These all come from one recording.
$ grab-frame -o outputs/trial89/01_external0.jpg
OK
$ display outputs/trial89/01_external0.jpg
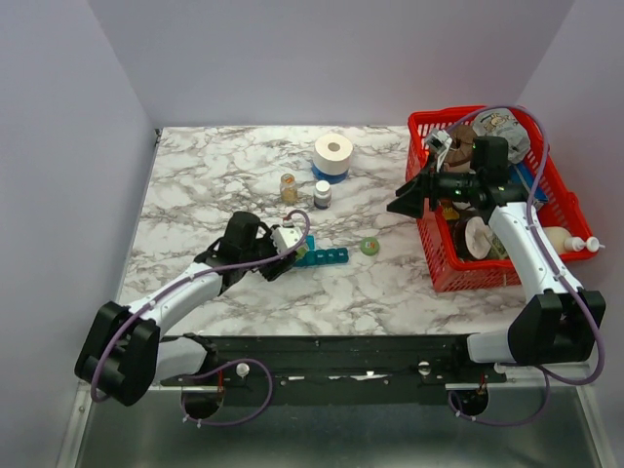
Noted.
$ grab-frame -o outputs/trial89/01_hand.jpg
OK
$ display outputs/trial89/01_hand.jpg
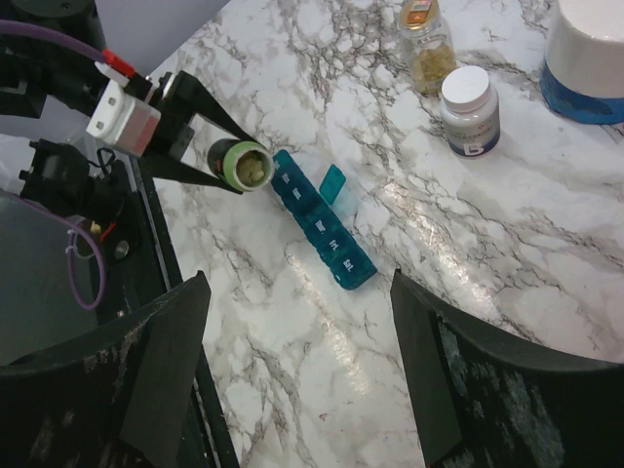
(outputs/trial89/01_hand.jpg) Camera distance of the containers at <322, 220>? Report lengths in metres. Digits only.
0.419
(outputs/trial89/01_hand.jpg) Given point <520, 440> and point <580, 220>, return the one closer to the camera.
point <520, 440>
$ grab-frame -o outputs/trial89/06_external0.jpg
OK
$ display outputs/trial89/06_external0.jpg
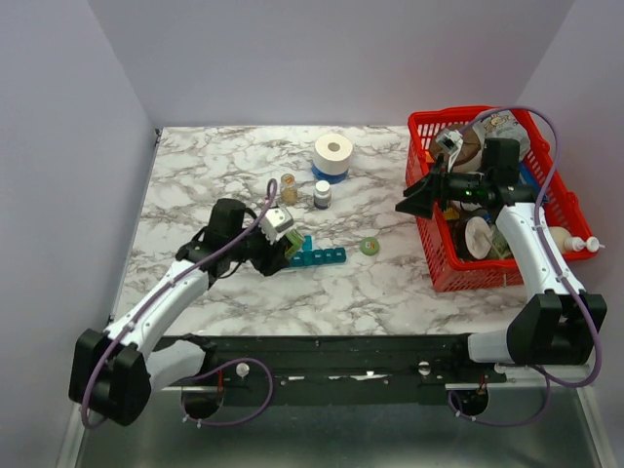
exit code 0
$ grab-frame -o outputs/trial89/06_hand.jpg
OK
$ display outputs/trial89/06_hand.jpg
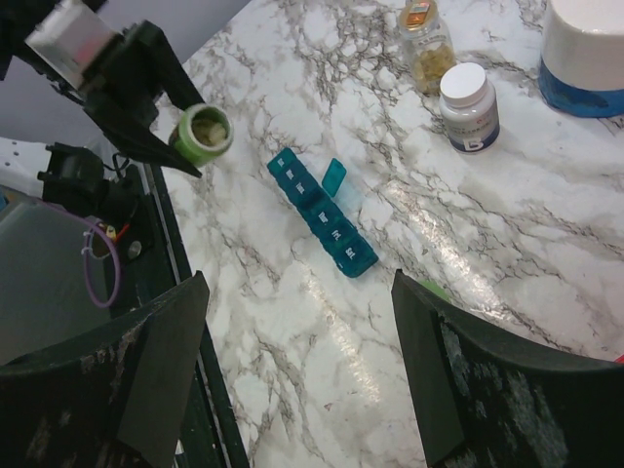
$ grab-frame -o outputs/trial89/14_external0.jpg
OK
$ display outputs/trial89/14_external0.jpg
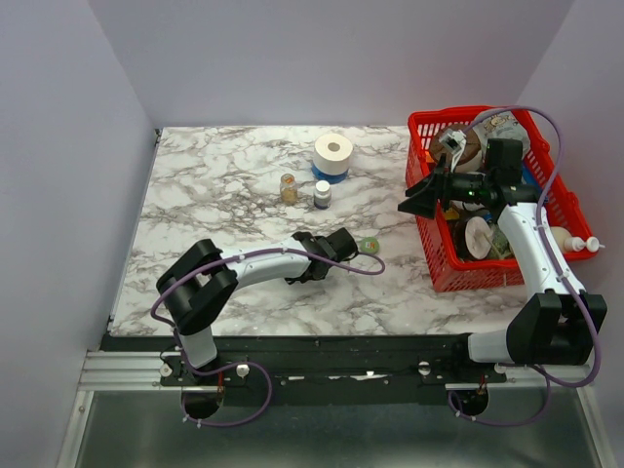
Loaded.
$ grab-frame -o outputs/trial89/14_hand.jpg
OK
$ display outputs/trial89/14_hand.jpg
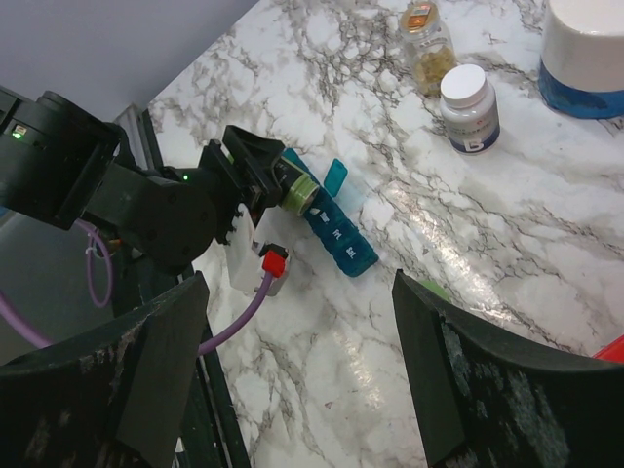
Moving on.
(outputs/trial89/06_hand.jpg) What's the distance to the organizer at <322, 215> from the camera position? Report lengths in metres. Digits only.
0.435
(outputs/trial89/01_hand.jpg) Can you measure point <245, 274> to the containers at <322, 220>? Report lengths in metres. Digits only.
0.125
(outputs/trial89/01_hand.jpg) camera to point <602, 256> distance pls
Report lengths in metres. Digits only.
0.315
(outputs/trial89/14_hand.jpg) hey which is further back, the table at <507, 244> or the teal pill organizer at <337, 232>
teal pill organizer
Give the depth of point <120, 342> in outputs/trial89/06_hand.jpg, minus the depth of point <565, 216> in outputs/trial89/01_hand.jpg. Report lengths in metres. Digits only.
-0.253
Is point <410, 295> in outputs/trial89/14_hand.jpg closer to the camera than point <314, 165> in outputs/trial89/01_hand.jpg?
Yes
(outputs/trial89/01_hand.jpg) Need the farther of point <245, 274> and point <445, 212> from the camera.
point <245, 274>
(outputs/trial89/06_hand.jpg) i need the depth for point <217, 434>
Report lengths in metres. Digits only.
0.431
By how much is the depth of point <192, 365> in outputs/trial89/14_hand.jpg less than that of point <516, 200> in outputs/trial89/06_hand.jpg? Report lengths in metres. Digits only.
0.235
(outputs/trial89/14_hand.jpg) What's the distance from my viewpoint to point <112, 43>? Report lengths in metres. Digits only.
0.706
